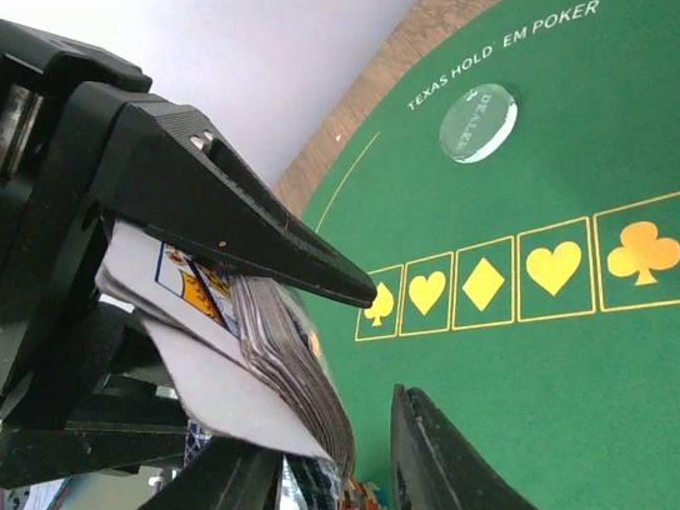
Determine whether the spot at column 441, row 246 or the spot at column 320, row 421 is closer to the camera. Going with the spot at column 320, row 421.
What's the camera depth reading for the spot at column 341, row 311 in mm? About 403 millimeters.
How far back from the lens is the spot at column 221, row 448 in mm? It's roughly 69 millimeters from the lens.
